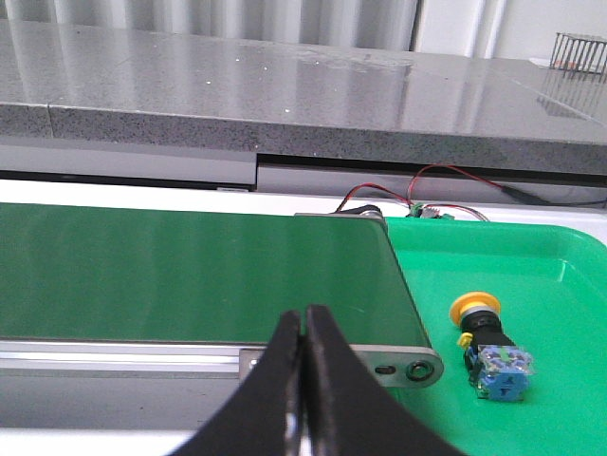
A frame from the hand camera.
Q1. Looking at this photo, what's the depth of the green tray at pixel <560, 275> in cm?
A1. 45.9

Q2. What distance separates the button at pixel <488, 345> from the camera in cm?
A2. 32.4

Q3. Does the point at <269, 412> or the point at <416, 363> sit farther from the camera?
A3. point at <416, 363>

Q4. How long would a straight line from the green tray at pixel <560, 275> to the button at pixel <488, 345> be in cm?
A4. 18.6

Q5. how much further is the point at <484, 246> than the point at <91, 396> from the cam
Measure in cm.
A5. 19.9

